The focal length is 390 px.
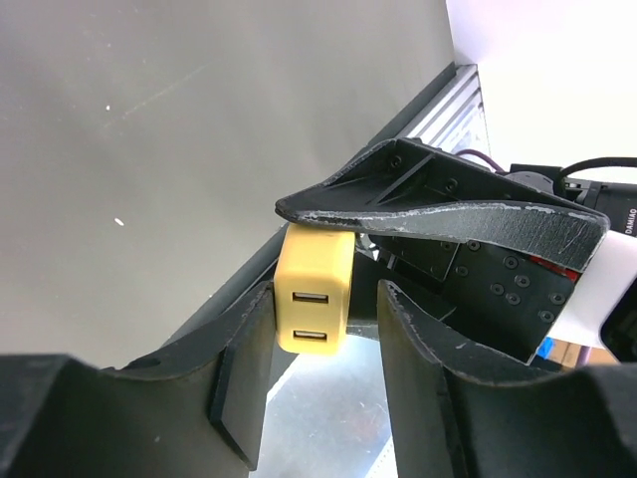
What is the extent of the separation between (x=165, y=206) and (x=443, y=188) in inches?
10.16

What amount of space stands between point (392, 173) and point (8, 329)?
297 mm

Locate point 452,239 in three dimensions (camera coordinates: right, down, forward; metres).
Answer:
(0.051, 0.000, 0.154)

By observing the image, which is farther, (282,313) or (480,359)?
(282,313)

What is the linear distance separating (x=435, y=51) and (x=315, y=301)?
573 mm

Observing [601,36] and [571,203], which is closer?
[571,203]

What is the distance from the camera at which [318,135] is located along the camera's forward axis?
458 mm

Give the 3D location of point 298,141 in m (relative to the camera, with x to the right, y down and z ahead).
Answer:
(-0.029, -0.110, 0.438)

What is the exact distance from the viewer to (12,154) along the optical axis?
0.263 meters

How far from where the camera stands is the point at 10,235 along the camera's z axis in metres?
0.271

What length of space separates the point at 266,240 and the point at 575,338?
1.038 ft

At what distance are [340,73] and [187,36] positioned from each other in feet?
0.631

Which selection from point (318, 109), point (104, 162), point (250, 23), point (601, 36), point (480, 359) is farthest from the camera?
point (601, 36)

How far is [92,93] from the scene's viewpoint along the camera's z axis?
0.943 ft

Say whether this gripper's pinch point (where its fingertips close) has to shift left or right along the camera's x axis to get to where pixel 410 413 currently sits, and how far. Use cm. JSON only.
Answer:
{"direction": "right", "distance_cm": 1.9}

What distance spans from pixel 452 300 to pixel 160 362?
0.512 feet

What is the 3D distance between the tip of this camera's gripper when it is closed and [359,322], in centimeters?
3.1

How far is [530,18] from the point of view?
581mm

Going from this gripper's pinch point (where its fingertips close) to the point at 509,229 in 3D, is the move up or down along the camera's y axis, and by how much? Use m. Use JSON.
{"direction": "up", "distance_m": 0.023}

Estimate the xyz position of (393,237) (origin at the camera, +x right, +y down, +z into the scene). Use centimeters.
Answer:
(3.8, -0.1, 21.0)

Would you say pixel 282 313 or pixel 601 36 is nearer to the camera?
pixel 282 313

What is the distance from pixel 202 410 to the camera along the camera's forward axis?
2.66 inches

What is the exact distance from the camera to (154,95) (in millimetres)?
319

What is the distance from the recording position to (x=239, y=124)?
0.380 meters

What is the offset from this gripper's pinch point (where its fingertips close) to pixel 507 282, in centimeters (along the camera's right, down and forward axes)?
(8.3, 0.0, 2.9)

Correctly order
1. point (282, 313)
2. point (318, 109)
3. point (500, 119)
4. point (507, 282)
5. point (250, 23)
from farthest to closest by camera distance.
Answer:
point (500, 119) → point (318, 109) → point (250, 23) → point (507, 282) → point (282, 313)

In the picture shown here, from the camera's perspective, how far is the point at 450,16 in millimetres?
640
